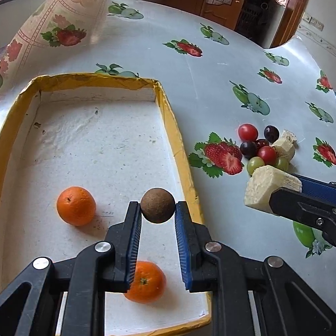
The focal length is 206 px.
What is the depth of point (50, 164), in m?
0.198
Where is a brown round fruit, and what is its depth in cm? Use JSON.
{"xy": [158, 210], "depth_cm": 11.0}
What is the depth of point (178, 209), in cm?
10.9
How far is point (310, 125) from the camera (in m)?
0.343
